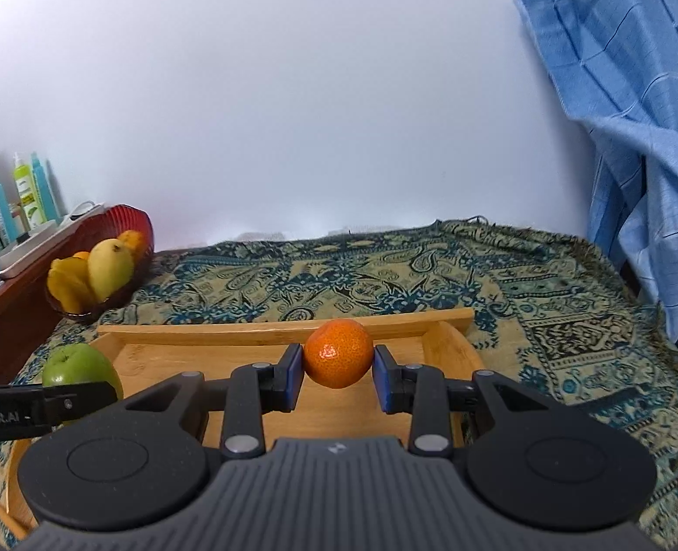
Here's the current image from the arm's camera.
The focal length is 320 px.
Tell me how far into the scene the surface at <313, 67> sits, measured from the camera.
43.9cm, roughly.
Check the photo: how much farther is the surface at <263, 253> than the surface at <357, 263>?
It's 6.4cm farther away.
Could you estimate how far the orange tangerine at <339, 358> is from the camera?
Estimated at 13.2cm.
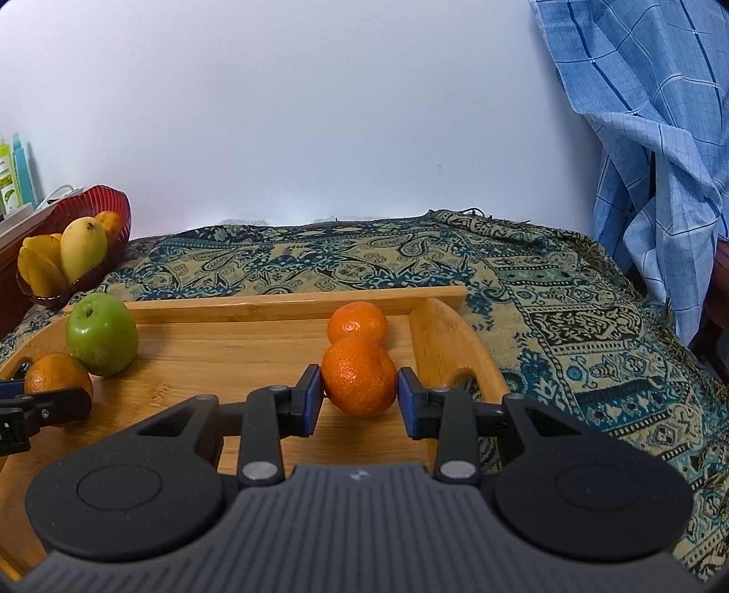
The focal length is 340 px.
Tell me how far into the scene the small bright tangerine at <359, 375> sits, measured from the camera.
13.2cm, roughly.
Check the photo: how much farther is the surface at <315, 22> than the apple at <102, 333>?
It's 21.4cm farther away.
Could you estimate how far the surface at <442, 397> is from the camera?
Estimated at 9.7cm.
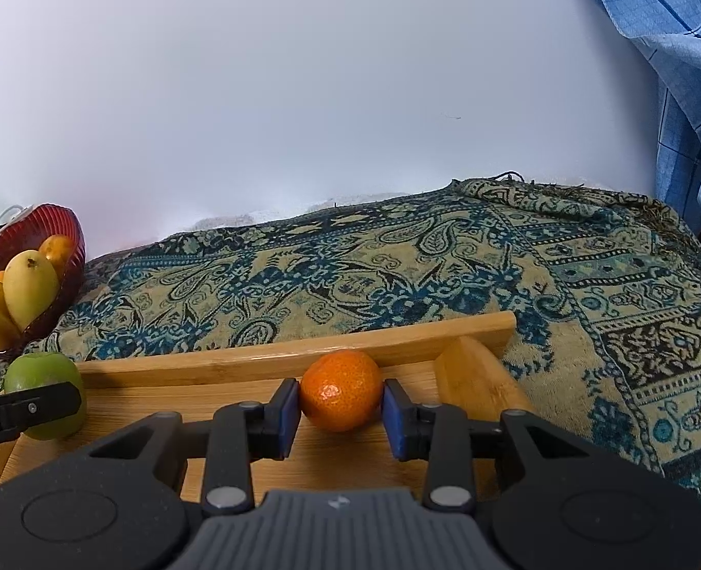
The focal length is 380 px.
Tell me how far into the scene the surface at <506, 247> sits, measured from the camera.
28.4cm, roughly.
Check the photo: how much farther is the surface at <582, 189> than the orange at <340, 397>?
It's 21.0cm farther away.
Could you estimate how far the surface at <276, 147> is from the camera?
Estimated at 46.3cm.
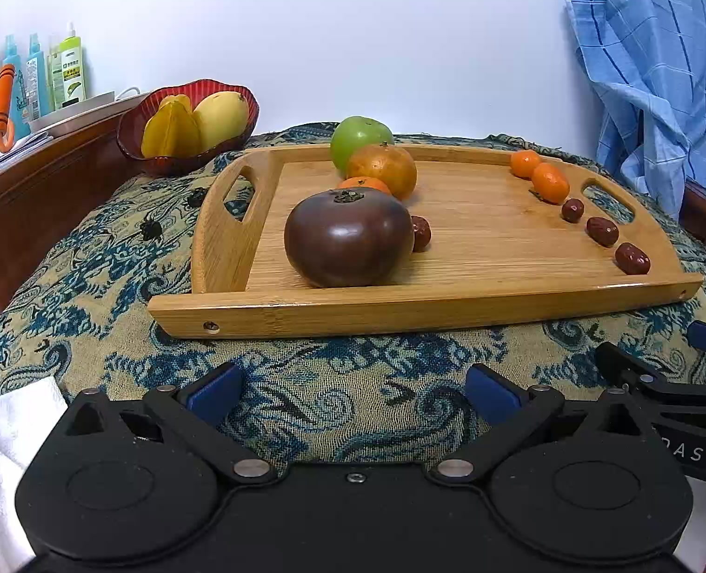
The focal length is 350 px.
Tell me how far into the scene the dark purple tomato at <348, 237> sits, measured from the camera.
15.2cm, roughly.
Check the photo: how much farther is the surface at <336, 18> than the green apple at <360, 135>?
It's 24.0cm farther away.
Could you estimate how far the tray at <404, 311> is from the camera?
Estimated at 16.2cm.
